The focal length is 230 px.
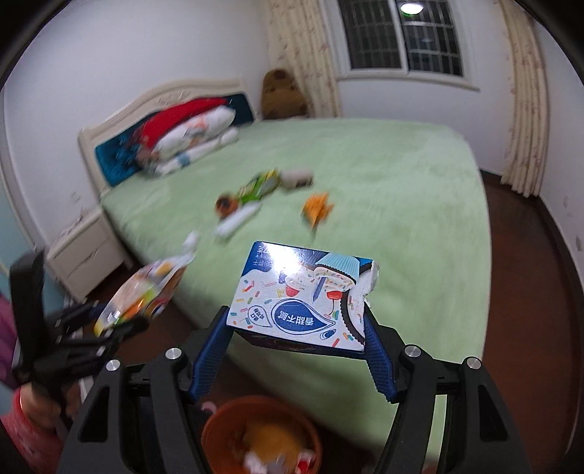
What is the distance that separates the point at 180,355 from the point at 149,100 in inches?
83.81

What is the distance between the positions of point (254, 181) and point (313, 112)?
2285mm

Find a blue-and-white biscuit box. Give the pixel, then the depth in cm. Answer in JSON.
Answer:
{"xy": [303, 299], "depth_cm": 11.2}

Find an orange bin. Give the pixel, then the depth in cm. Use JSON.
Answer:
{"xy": [219, 430], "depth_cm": 36.0}

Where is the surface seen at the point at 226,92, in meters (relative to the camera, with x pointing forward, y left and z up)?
(1.796, 0.693, 1.658)

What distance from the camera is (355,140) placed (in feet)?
2.92

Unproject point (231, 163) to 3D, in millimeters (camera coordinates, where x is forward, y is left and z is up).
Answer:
(931, 283, 407)

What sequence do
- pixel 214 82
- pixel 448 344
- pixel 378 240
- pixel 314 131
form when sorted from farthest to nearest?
pixel 214 82
pixel 314 131
pixel 378 240
pixel 448 344

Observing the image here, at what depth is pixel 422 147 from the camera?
0.71 metres

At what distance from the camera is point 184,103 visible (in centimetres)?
114.9

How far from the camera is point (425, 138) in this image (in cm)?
84.8

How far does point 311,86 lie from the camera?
2.03 metres

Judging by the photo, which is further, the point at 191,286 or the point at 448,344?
the point at 191,286

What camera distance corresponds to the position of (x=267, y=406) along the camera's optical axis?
0.40m

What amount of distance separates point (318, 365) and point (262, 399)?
9.97 inches

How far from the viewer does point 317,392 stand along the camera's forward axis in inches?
8.84

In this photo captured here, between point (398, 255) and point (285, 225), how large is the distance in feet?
0.67

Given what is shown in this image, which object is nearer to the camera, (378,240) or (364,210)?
(378,240)

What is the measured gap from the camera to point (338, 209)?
422mm
